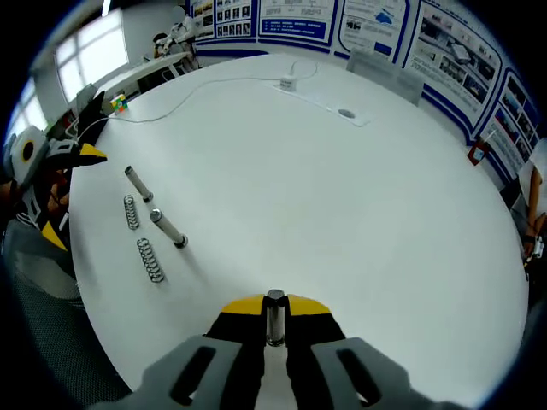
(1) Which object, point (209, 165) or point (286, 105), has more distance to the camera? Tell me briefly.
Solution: Probably point (286, 105).
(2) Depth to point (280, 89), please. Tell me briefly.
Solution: Roughly 15.3 inches from the viewpoint.
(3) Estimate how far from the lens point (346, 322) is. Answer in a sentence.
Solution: Point (346, 322) sits about 5.5 inches away.
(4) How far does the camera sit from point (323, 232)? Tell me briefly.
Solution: About 7.4 inches.
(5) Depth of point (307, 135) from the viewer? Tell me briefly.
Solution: 11.1 inches.
